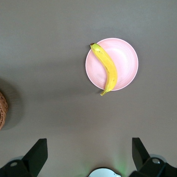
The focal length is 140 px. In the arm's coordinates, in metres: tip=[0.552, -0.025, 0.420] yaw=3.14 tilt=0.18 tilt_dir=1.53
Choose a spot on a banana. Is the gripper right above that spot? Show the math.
Banana: pixel (106, 67)
Where the gripper would land: (96, 72)
Gap right in the picture ~ 0.040 m
Gap up in the picture ~ 0.025 m
Picture right, in the arm's axes = (cos(yaw), sin(yaw)) = (cos(3.14), sin(3.14)) = (-1.000, 0.002)
Picture up, in the arm's axes = (-sin(yaw), cos(yaw)) = (-0.002, -1.000)
Move = gap right * picture right + gap up * picture up = 0.040 * (-1.000, 0.002) + 0.025 * (-0.002, -1.000) = (-0.040, -0.025) m
Target = tip + move = (0.552, -0.025) + (-0.040, -0.025) = (0.512, -0.050) m
Distance to move = sqrt((-0.040)**2 + (-0.025)**2) = 0.047 m
Lined up (within 0.02 m)? 0.047 >= 0.02, so no
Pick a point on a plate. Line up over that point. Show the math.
Plate: pixel (126, 59)
Where the gripper would land: (96, 72)
Gap right in the picture ~ 0.115 m
Gap up in the picture ~ 0.048 m
Picture right, in the arm's axes = (cos(yaw), sin(yaw)) = (cos(3.14), sin(3.14)) = (-1.000, 0.002)
Picture up, in the arm's axes = (-sin(yaw), cos(yaw)) = (-0.002, -1.000)
Move = gap right * picture right + gap up * picture up = 0.115 * (-1.000, 0.002) + 0.048 * (-0.002, -1.000) = (-0.115, -0.048) m
Target = tip + move = (0.552, -0.025) + (-0.115, -0.048) = (0.437, -0.073) m
Distance to move = sqrt((-0.115)**2 + (-0.048)**2) = 0.125 m
Lined up before the move (within 0.02 m)? 0.125 >= 0.02, so no
